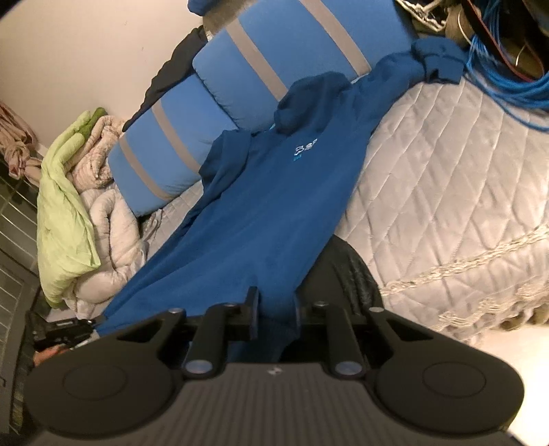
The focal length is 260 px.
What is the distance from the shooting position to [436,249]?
0.805 feet

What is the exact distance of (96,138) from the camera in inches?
36.15

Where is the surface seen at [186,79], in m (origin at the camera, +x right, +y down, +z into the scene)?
(-0.274, -0.482, 0.664)

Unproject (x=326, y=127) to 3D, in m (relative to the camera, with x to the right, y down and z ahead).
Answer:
(0.103, -0.211, 0.473)

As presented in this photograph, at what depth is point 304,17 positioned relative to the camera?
44.6cm

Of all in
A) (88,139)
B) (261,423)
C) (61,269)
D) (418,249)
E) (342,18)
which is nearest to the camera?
(261,423)

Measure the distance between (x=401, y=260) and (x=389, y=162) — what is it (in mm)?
154

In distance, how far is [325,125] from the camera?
47.7cm

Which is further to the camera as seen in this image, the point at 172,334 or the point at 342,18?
the point at 342,18

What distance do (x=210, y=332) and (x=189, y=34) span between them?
0.942 m

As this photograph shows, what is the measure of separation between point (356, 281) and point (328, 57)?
54.0cm

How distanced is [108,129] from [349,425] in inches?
52.80

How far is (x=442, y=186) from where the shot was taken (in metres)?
0.266

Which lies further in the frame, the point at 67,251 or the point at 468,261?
the point at 67,251

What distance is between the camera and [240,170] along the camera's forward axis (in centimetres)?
61.0

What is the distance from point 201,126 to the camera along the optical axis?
0.711m

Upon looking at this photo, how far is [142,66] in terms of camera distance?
2.747 feet

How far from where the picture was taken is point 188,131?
0.725 metres

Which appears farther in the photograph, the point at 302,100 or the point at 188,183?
the point at 188,183

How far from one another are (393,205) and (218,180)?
428 mm

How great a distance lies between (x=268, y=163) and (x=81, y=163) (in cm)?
87.1

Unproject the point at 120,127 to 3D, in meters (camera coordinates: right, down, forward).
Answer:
(-0.761, -0.525, 1.032)

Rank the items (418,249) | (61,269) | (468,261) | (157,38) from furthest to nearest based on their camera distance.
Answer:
(157,38), (61,269), (418,249), (468,261)
